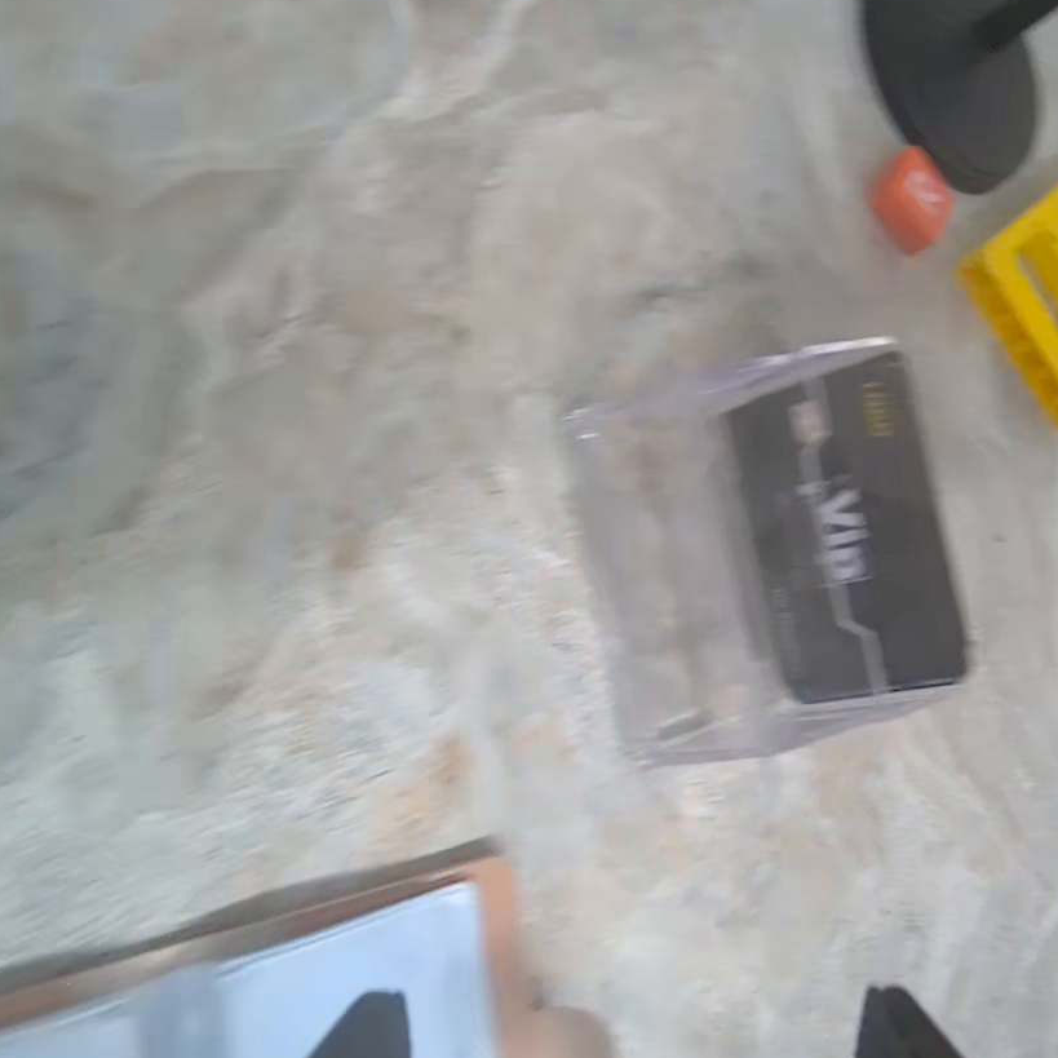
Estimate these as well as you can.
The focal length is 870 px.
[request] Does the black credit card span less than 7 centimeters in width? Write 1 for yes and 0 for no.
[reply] 1
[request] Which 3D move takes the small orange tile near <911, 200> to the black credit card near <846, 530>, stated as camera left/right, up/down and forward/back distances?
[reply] 5.4 centimeters left, then 12.9 centimeters down, then 11.1 centimeters back.
